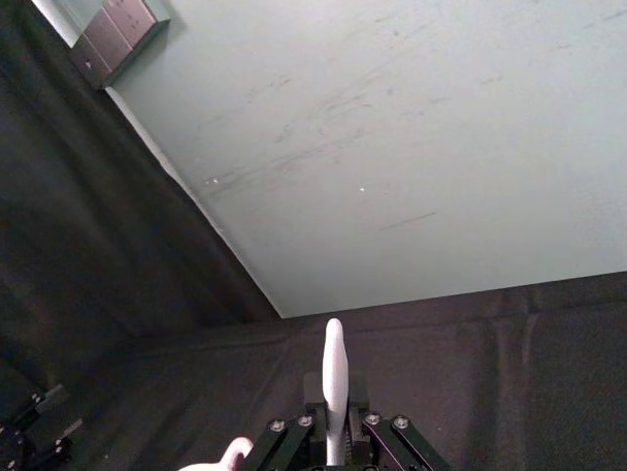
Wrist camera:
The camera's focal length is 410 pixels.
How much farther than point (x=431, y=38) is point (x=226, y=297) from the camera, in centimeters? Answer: 44.6 cm
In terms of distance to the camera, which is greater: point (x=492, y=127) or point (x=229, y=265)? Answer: Point (x=229, y=265)
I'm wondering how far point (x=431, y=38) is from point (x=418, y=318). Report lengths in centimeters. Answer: 40.4 cm
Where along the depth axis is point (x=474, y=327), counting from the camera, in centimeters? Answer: 37.9 cm
